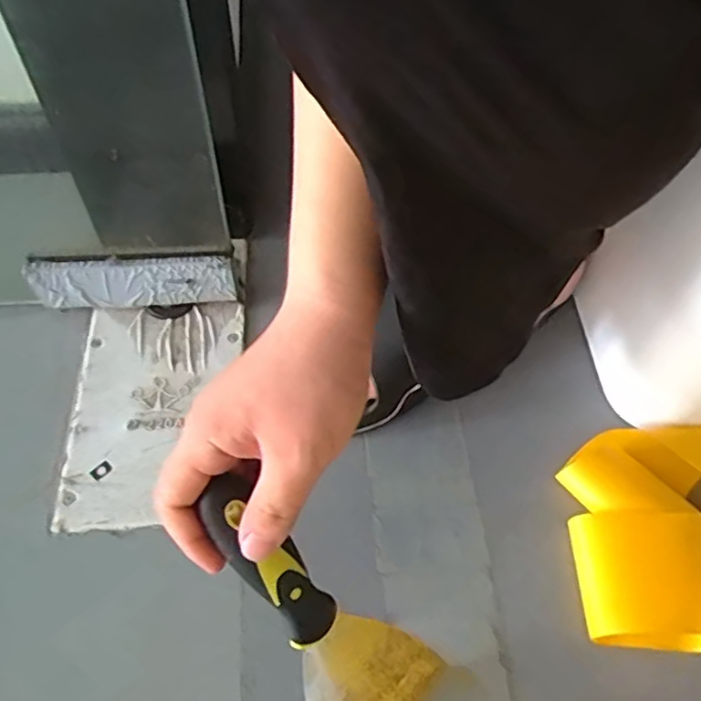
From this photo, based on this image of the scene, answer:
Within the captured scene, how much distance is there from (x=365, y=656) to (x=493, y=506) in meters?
0.140

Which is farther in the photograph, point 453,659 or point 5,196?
point 5,196

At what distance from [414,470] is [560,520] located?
0.108 meters

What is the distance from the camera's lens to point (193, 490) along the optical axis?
0.970 feet

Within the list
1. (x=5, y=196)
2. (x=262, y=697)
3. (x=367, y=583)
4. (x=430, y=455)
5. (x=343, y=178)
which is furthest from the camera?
(x=5, y=196)

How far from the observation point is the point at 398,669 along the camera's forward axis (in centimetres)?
36.9

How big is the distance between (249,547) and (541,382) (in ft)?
1.000

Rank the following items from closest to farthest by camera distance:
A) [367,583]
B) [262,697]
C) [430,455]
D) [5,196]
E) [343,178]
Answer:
1. [343,178]
2. [262,697]
3. [367,583]
4. [430,455]
5. [5,196]

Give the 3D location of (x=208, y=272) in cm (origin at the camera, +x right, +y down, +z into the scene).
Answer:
(-11.3, -6.2, 49.1)

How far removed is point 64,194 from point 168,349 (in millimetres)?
246

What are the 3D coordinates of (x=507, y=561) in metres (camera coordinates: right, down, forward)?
(0.106, 0.143, 0.418)

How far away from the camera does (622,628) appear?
385 millimetres

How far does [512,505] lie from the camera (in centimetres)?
43.8

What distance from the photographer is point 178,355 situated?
0.500 meters

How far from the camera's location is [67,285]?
0.489m

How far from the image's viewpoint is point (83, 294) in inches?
19.73

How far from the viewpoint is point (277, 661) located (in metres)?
0.379

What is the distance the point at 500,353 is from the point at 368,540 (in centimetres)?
16.1

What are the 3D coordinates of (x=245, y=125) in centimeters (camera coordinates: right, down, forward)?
(-8.5, -18.2, 50.1)

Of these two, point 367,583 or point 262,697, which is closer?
point 262,697

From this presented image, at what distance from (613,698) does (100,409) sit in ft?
1.322

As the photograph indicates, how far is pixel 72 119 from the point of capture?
440mm

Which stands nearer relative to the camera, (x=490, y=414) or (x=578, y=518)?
(x=578, y=518)
